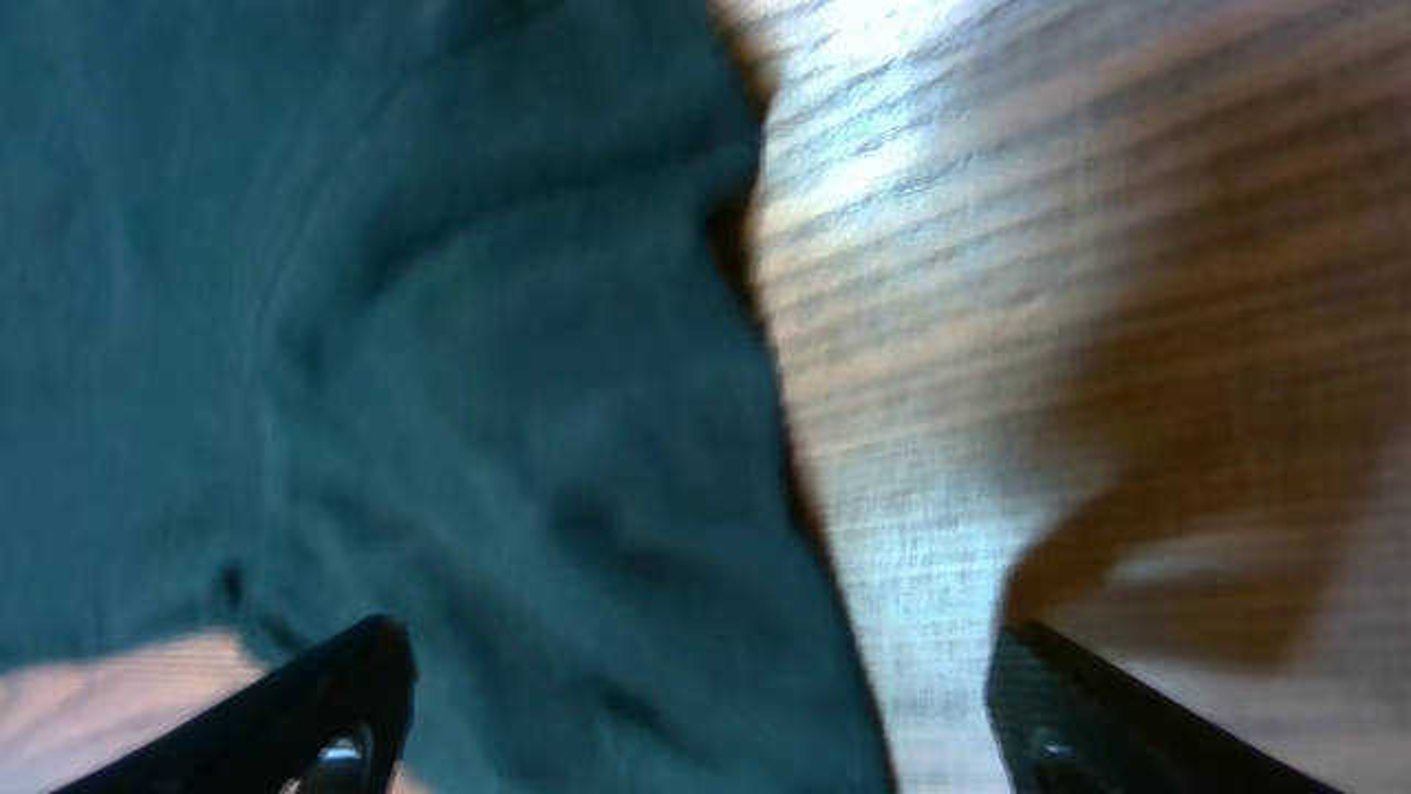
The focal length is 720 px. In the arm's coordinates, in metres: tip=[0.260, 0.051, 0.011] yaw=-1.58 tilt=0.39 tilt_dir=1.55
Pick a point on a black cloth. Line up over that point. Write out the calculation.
Black cloth: at (389, 393)
Going straight down, the gripper lands at: (746, 569)
Offset right in the picture ≈ -0.069 m
Offset up in the picture ≈ 0.017 m
Picture right, in the arm's axes = (cos(yaw), sin(yaw)) = (cos(-1.58), sin(-1.58)) = (-0.009, -1.000)
Picture up, in the arm's axes = (-sin(yaw), cos(yaw)) = (1.000, -0.009)
Move = offset right * picture right + offset up * picture up = -0.069 * (-0.009, -1.000) + 0.017 * (1.000, -0.009) = (0.018, 0.069) m
Goal = tip + move = (0.260, 0.051) + (0.018, 0.069) = (0.278, 0.120) m
Length of the move = sqrt(0.018^2 + 0.069^2) = 0.071 m
Already lined up (within 0.02 m)? 0.071 >= 0.02, so no
